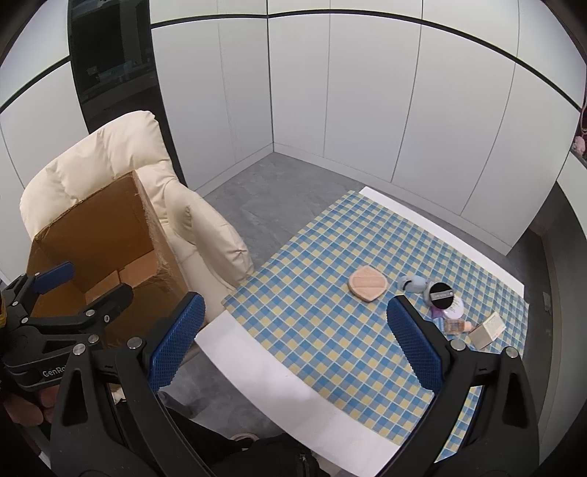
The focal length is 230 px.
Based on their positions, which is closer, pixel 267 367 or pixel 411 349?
pixel 411 349

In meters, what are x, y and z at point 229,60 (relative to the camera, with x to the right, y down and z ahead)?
(-0.353, -0.923, 0.931)

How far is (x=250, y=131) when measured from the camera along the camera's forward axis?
135.8cm

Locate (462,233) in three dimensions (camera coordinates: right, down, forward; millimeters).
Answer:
(998, 16, 1070)

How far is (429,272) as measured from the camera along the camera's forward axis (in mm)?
395

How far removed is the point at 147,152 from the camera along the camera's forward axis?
477mm

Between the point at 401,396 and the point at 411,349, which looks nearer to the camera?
the point at 411,349

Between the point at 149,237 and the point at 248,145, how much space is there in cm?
112.0

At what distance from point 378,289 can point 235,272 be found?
254 mm

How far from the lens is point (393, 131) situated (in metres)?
1.03

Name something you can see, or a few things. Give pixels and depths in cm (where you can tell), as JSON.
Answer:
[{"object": "armchair", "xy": [206, 235], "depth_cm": 40.4}, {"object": "black-lidded compact", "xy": [442, 294], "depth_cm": 32.7}, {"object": "box", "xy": [99, 242], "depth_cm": 35.7}, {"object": "checked tablecloth", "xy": [330, 330], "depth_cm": 32.9}, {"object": "small peach bottle", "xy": [457, 326], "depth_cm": 29.7}, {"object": "beige carton", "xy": [487, 330]}]

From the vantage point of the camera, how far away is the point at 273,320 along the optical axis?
0.34 metres

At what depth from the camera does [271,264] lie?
16.59 inches

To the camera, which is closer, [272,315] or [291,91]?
[272,315]

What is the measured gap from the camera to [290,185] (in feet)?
4.41

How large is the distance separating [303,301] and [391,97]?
1061mm

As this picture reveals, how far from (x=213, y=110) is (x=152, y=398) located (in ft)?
4.25

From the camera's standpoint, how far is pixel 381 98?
0.95m
